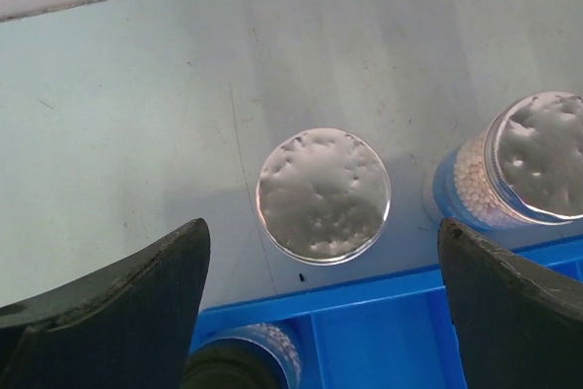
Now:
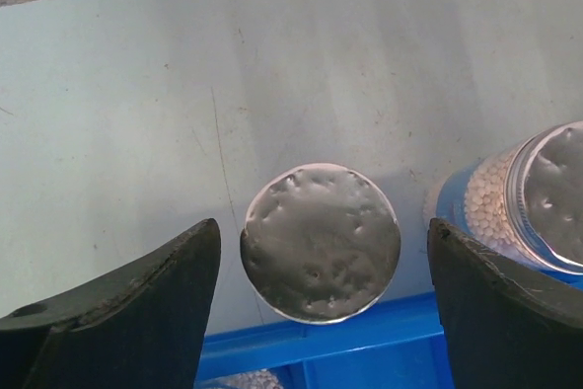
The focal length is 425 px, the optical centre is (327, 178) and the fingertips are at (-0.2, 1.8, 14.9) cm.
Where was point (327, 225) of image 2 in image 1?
[328, 179]
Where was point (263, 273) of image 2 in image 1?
[275, 219]
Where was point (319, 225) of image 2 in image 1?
[321, 179]
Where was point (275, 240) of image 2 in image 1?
[285, 191]
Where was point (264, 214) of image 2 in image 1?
[276, 170]
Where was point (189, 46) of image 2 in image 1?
[209, 46]
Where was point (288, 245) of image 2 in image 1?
[295, 195]
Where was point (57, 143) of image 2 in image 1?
[92, 133]
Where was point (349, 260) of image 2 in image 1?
[347, 207]
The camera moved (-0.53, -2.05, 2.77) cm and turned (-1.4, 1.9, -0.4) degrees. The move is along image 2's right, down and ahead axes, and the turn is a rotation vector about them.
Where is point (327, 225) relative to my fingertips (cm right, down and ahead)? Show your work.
In image 1: (328, 179)
Lens distortion: small
Corrected for the turn = (328, 179) rotated by (1.4, -1.9, 0.4) degrees = (314, 169)
Disparity in y = 169 - 225 = -56 px
Pixels from centre = 169 - 178 = -9 px
Depth = (focal length × move down - pixels from centre × move ahead) / disparity = (425 × (-2.05) - (-9) × 2.77) / (-56) = (-871.25 - (-24.93)) / (-56) = -846.32 / (-56) = 15.1 cm
Right of the camera = (x - centre x) × depth / focal length = (327 - 327) × 15.1 / 425 = 0.0 cm
Down from the camera = (y - centre y) × depth / focal length = (225 - 178) × 15.1 / 425 = 1.7 cm
Offset = (right, down, depth) - fingertips = (0.0, 1.7, 15.1) - (-0.2, 1.8, 14.9) = (0.2, -0.1, 0.2) cm
Between the fingers? yes
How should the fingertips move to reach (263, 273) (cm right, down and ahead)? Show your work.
In image 1: (275, 219)
Lens distortion: small
Corrected for the turn = (275, 219) rotated by (1.4, -1.9, 0.4) degrees = (261, 208)
Disparity in y = 208 - 273 = -65 px
Pixels from centre = 208 - 178 = 30 px
Depth = (focal length × move down - pixels from centre × move ahead) / disparity = (425 × (-2.05) - 30 × 2.77) / (-65) = (-871.25 - 83.1) / (-65) = -954.35 / (-65) = 14.7 cm
Right of the camera = (x - centre x) × depth / focal length = (263 - 327) × 14.7 / 425 = -2.2 cm
Down from the camera = (y - centre y) × depth / focal length = (273 - 178) × 14.7 / 425 = 3.3 cm
Offset = (right, down, depth) - fingertips = (-2.2, 3.3, 14.7) - (-0.2, 1.8, 14.9) = (-2.0, 1.5, -0.2) cm
Between the fingers? maybe
